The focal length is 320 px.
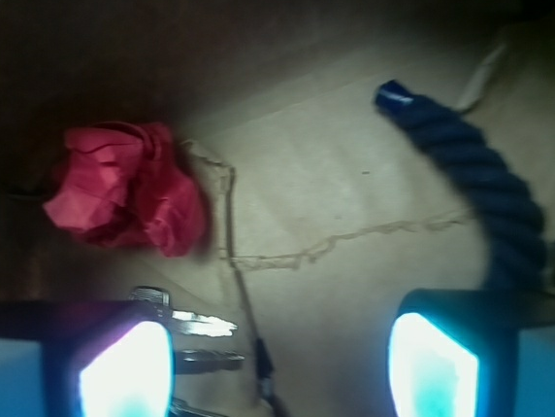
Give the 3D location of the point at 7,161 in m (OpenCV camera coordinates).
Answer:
(-0.108, -0.019, 0.116)

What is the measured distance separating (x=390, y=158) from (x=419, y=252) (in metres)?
0.038

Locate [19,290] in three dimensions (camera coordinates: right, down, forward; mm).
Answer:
(-116, 37, 132)

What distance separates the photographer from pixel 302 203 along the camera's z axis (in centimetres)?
13.4

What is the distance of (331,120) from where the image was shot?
0.137 m

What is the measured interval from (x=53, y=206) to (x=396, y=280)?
120 mm

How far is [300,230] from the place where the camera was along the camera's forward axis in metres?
0.132

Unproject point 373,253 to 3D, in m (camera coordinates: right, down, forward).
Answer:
(0.037, 0.017, 0.126)

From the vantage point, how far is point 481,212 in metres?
0.113

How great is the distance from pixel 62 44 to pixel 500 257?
0.163m

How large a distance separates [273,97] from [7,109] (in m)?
0.102

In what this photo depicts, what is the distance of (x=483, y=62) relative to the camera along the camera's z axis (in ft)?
0.418

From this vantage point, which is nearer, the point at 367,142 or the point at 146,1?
the point at 146,1

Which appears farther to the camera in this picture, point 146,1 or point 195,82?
point 195,82

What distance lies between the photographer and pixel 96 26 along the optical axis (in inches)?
3.96

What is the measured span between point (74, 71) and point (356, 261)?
12.7 centimetres

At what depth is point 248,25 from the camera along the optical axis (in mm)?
129

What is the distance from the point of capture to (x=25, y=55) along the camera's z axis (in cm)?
9.0

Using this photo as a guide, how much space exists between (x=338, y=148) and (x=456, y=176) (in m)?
0.046

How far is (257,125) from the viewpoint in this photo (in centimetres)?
14.3
